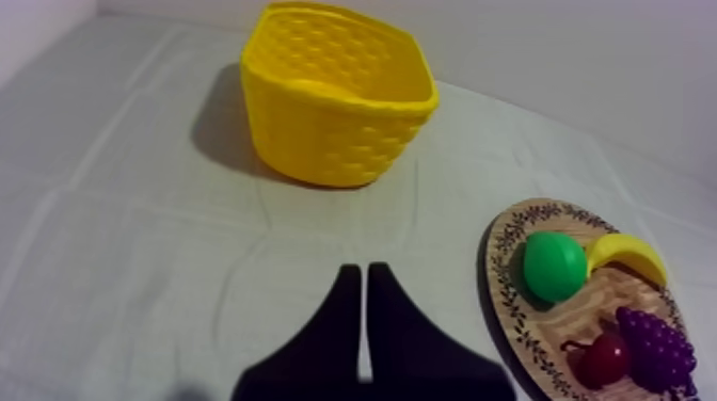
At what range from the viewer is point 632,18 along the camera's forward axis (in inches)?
23.10

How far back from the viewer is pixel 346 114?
0.339m

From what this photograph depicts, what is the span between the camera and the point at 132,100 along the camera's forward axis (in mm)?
440

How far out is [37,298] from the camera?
0.241 meters

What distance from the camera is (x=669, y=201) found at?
0.678 metres

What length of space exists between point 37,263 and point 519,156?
0.623 m

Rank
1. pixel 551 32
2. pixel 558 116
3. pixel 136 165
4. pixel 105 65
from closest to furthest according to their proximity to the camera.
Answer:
pixel 136 165 → pixel 105 65 → pixel 551 32 → pixel 558 116

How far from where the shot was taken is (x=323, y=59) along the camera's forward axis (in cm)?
53.1

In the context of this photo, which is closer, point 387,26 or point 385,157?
point 385,157

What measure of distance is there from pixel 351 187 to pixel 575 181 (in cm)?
39.1

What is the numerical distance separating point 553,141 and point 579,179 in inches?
3.82

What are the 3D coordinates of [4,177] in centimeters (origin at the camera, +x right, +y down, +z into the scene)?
(-35.8, -2.6, 30.2)

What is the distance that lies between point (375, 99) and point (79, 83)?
0.403m

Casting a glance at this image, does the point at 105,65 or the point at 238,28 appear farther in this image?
the point at 238,28

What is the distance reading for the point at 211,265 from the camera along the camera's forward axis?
0.318m

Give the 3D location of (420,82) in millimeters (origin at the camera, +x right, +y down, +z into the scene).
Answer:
(68, -131, 432)

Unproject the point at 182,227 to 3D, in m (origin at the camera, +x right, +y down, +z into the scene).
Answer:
(-0.152, 0.021, 0.335)

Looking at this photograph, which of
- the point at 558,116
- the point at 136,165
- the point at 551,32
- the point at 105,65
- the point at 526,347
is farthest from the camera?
the point at 558,116

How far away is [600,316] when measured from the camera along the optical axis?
15.48 inches

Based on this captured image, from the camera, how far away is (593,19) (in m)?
0.600

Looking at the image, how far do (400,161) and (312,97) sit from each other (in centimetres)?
19.9

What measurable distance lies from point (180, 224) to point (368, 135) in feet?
0.603

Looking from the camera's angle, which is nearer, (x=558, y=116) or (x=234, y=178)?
(x=234, y=178)
